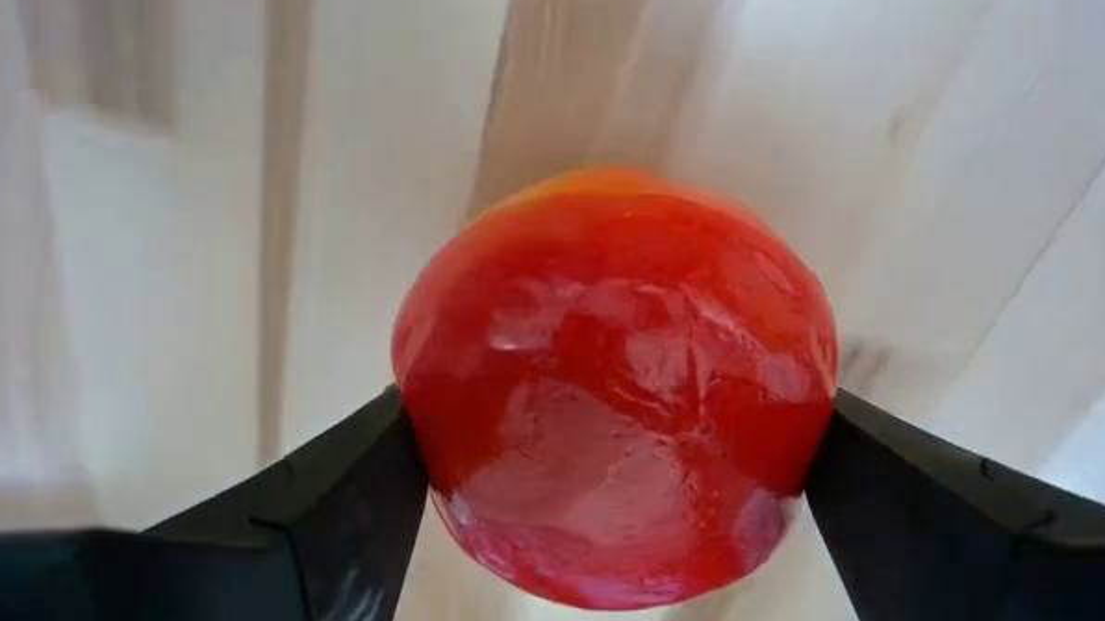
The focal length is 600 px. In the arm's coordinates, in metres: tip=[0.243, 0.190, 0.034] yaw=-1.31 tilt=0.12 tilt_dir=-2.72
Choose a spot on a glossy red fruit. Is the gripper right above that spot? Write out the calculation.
Glossy red fruit: pixel (616, 347)
Going straight down, the gripper lands at: (616, 411)
Offset right in the picture ~ -0.003 m
Offset up in the picture ~ 0.027 m
Picture right, in the arm's axes = (cos(yaw), sin(yaw)) = (cos(-1.31), sin(-1.31)) = (0.258, -0.966)
Picture up, in the arm's axes = (-sin(yaw), cos(yaw)) = (0.966, 0.258)
Move = offset right * picture right + offset up * picture up = -0.003 * (0.258, -0.966) + 0.027 * (0.966, 0.258) = (0.025, 0.010) m
Target = tip + move = (0.243, 0.190) + (0.025, 0.010) = (0.268, 0.200) m
Length of the move = sqrt(0.025**2 + 0.010**2) = 0.027 m
Lined up (within 0.02 m)? 0.027 >= 0.02, so no
